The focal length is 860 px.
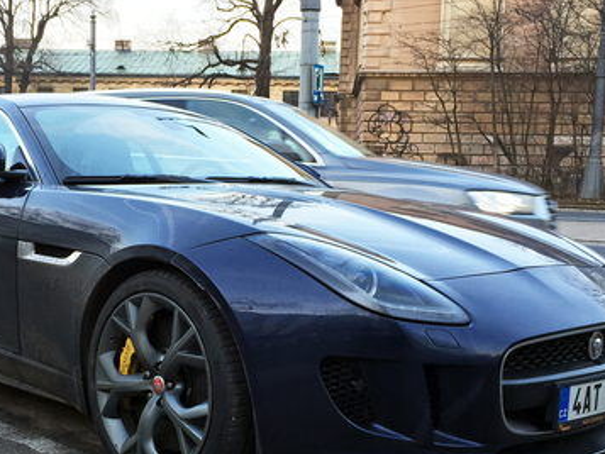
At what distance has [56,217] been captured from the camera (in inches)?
120

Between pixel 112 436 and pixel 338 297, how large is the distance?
3.25 ft

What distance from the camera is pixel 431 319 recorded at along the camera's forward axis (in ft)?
7.70

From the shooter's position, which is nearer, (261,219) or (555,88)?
(261,219)

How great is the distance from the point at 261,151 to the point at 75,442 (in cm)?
169

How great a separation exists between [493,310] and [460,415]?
31 cm

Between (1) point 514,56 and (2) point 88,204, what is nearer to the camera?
(2) point 88,204

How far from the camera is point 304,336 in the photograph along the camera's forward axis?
238 centimetres

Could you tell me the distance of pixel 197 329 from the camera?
101 inches

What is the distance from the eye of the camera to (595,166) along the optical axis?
912 inches

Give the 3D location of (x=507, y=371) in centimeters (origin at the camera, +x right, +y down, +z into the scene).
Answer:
(56, 40, 240)

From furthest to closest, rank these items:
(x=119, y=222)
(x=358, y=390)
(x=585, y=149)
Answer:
(x=585, y=149)
(x=119, y=222)
(x=358, y=390)

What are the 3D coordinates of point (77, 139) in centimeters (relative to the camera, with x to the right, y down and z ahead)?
(-93, -36, 350)

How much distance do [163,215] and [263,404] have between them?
0.74 m

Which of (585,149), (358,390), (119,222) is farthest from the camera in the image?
(585,149)

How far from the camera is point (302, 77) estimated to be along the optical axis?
14.3m

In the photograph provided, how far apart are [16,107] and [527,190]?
3.72 metres

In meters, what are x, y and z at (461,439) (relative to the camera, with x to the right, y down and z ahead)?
(0.43, 0.57, 2.35)

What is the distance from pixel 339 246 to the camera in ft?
8.47

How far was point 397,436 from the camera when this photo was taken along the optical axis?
7.69 feet

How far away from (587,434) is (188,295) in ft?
4.14

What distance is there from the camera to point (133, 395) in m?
2.77
